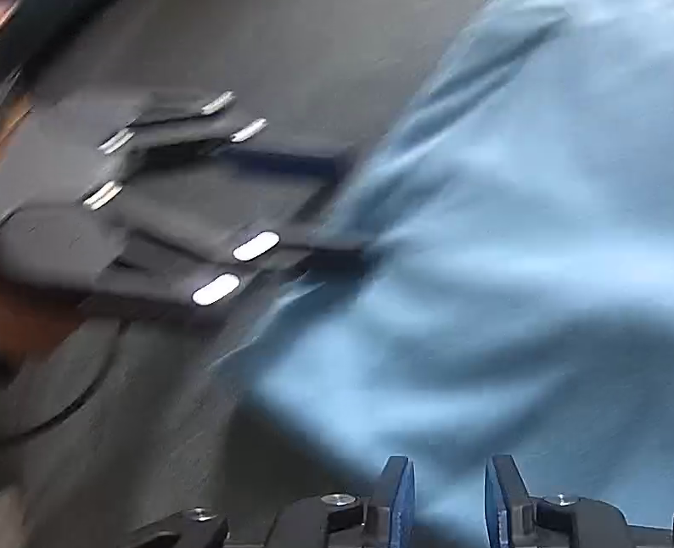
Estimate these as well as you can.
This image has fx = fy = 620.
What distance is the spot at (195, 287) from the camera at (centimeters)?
19.8 centimeters or so.
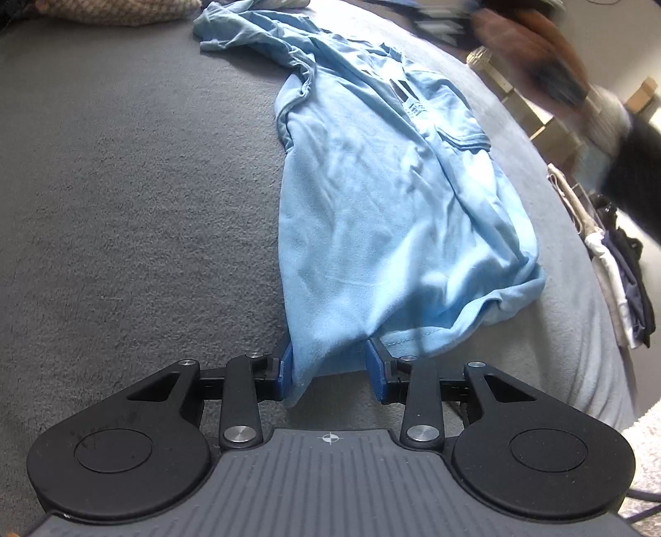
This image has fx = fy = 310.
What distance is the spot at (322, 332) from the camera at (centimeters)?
15.4 centimeters or so.
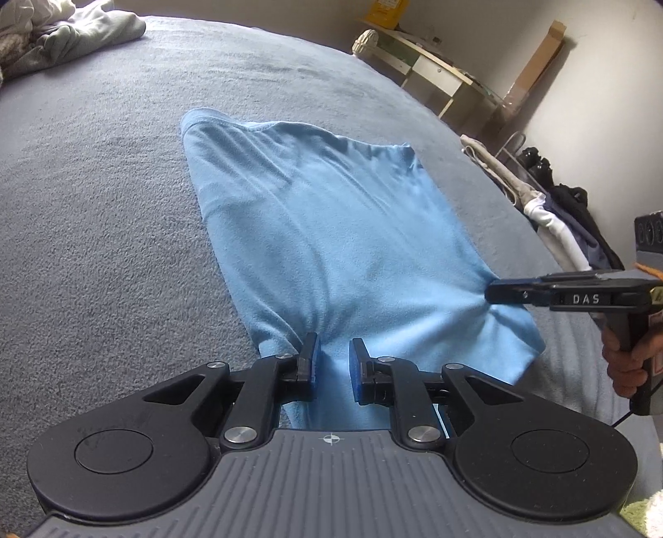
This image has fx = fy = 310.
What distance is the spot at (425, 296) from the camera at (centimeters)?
21.5 centimeters or so.
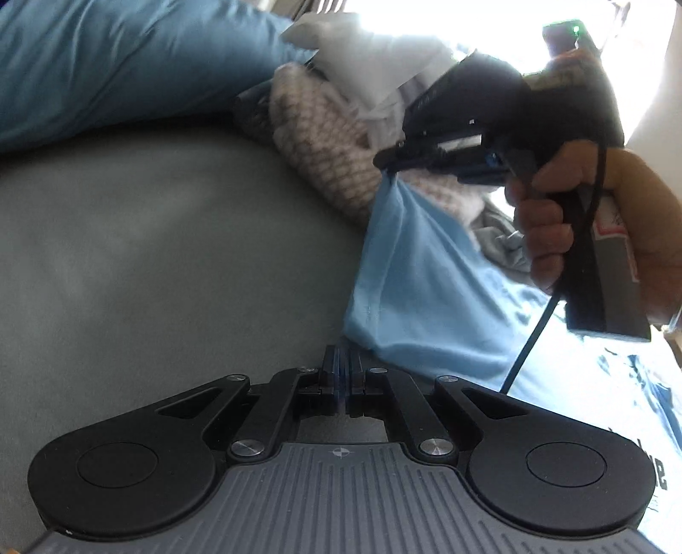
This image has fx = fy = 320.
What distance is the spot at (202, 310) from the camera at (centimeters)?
16.0 centimeters or so.
